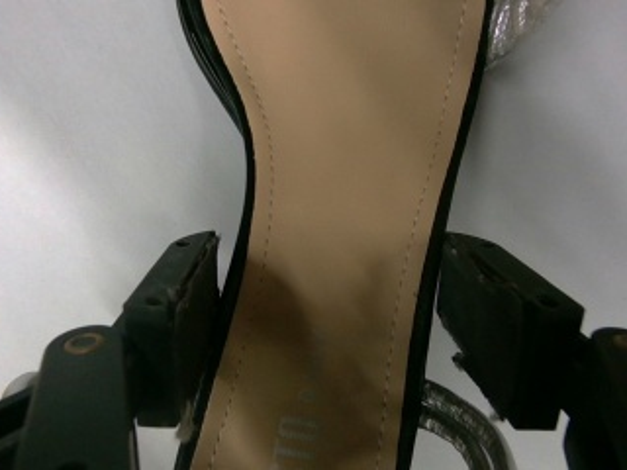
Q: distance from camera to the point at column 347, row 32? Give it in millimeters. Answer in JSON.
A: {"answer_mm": 89}
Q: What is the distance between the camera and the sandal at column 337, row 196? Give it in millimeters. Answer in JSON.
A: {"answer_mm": 86}
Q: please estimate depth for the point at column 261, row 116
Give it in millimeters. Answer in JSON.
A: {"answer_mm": 98}
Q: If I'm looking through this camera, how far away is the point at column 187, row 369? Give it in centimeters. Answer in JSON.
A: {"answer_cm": 7}
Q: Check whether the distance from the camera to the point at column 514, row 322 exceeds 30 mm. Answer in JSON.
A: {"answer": true}
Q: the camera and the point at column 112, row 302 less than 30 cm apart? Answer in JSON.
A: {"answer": true}
